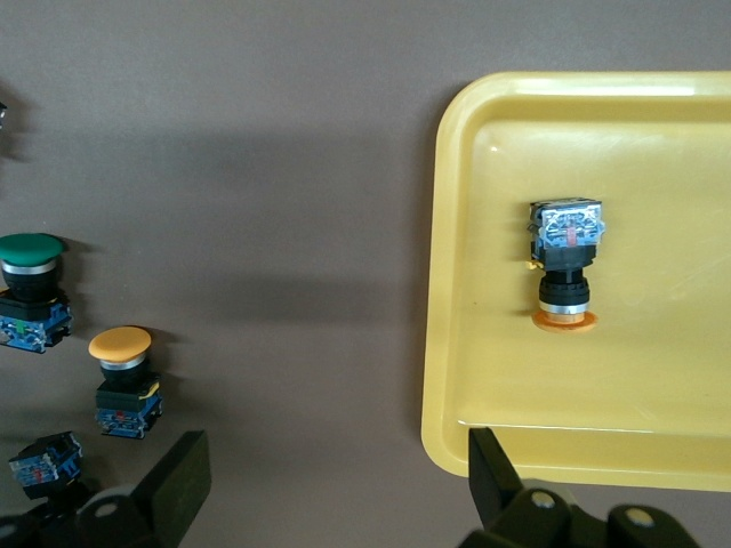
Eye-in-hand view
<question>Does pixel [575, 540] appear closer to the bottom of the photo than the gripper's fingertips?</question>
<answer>yes</answer>
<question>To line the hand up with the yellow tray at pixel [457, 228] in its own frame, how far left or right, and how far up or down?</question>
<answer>0.065 meters right / 0.076 meters up</answer>
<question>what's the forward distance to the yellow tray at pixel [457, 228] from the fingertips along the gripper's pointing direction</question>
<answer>0.108 meters</answer>
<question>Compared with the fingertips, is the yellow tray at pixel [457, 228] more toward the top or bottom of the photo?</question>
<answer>top</answer>
